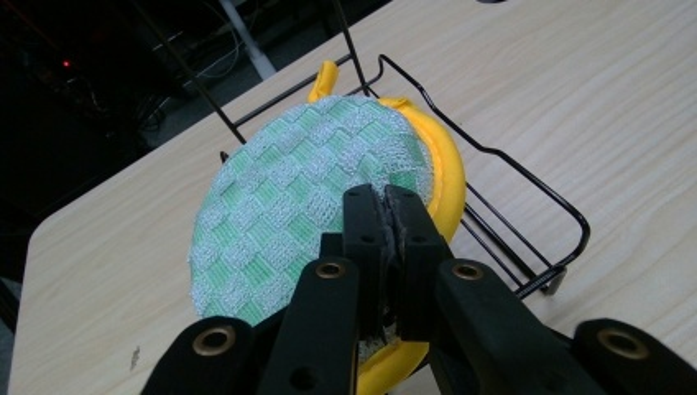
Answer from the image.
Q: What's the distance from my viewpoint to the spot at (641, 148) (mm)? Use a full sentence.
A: The spot at (641, 148) is at a depth of 224 millimetres.
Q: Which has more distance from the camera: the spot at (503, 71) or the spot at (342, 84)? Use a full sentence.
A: Between the spot at (503, 71) and the spot at (342, 84), the one that lies farther from the camera is the spot at (342, 84).
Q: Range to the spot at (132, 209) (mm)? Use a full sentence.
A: The spot at (132, 209) has a depth from the camera of 348 millimetres.
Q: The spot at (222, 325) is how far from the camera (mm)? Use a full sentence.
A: The z-distance from the camera to the spot at (222, 325) is 61 millimetres.
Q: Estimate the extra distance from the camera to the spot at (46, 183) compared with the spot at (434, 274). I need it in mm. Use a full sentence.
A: The depth gap between the spot at (434, 274) and the farther spot at (46, 183) is 1169 millimetres.
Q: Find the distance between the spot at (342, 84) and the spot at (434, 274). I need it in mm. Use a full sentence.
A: Going straight from the spot at (342, 84) to the spot at (434, 274) covers 297 millimetres.
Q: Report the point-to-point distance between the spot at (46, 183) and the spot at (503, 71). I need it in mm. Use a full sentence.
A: From the spot at (46, 183) to the spot at (503, 71) it is 1528 millimetres.
